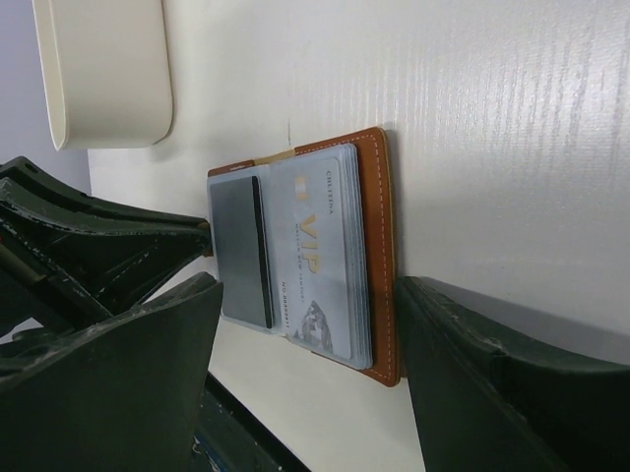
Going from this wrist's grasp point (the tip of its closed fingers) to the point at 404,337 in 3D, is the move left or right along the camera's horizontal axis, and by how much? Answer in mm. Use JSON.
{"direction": "right", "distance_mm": 33}

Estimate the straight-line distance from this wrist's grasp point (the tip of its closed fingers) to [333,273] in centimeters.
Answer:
1.5

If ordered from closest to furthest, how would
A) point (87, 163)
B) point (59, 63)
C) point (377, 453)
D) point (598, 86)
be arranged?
point (598, 86) < point (377, 453) < point (59, 63) < point (87, 163)

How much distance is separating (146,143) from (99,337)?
274 millimetres

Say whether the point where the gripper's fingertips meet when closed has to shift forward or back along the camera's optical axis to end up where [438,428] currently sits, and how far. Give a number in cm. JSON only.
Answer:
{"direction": "back", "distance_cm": 5.4}

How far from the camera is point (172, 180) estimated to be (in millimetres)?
323

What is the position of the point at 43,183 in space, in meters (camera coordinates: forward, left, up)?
(0.210, 0.151, 0.027)

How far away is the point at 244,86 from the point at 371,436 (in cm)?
19.7

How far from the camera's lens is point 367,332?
0.504 feet

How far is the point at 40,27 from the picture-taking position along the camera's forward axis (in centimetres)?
31.8

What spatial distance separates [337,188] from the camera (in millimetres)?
152

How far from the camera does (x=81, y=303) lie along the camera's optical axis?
0.686 ft

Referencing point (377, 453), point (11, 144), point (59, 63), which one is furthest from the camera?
point (11, 144)

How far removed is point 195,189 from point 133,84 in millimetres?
88

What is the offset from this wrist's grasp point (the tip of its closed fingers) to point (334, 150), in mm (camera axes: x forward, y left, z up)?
(1, -10, 51)

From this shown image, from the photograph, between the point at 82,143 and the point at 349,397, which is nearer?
the point at 349,397

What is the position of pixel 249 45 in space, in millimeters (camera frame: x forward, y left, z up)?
(212, 36, 104)

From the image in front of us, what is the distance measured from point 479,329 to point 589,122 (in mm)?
65

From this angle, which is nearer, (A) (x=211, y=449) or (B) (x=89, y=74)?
(B) (x=89, y=74)

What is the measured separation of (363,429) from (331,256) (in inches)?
3.52

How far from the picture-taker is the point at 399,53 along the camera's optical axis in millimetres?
142

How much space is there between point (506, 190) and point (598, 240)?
28 millimetres

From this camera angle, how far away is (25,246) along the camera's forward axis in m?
0.186

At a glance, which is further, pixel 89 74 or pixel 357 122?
pixel 89 74

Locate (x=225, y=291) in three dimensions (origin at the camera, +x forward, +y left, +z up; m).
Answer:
(0.237, 0.055, -0.037)

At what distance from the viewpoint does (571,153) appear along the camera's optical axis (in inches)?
4.16

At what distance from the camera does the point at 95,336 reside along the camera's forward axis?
0.079 meters
